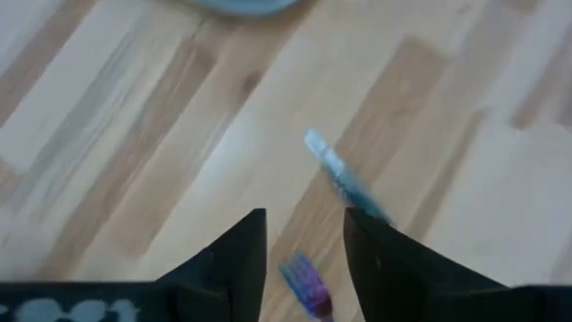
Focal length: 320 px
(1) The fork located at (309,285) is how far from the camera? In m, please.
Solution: 0.268 meters
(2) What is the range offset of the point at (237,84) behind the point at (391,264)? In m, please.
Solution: 0.218 meters
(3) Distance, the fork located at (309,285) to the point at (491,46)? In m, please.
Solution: 0.270 meters
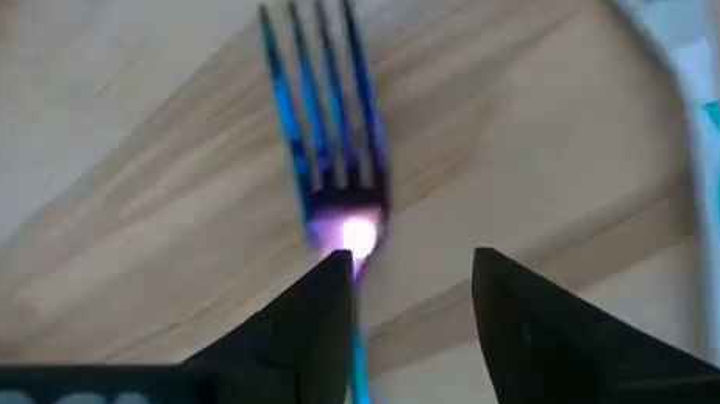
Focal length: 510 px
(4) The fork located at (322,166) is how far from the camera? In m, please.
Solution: 0.134 meters
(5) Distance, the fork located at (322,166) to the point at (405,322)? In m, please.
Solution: 0.048 meters
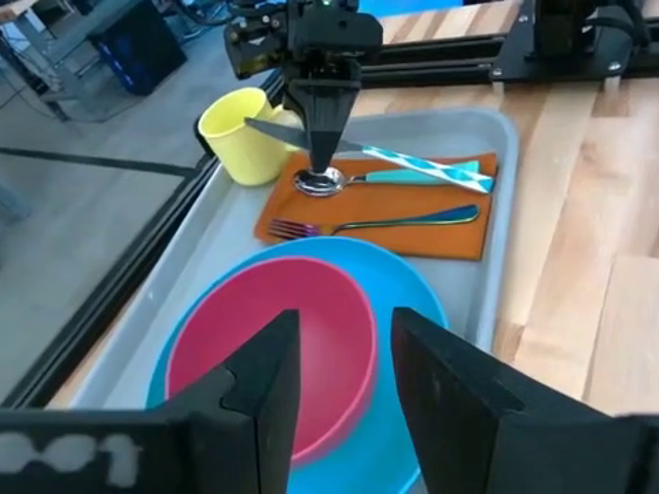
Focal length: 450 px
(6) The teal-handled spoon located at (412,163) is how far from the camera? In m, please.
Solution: 0.442 meters
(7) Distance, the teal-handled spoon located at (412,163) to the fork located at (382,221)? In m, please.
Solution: 0.067 meters
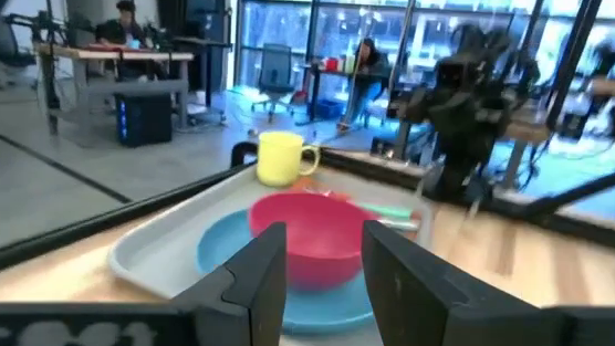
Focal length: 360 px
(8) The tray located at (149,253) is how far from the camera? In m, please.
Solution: 0.448 meters
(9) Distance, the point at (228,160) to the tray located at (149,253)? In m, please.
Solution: 3.001 meters
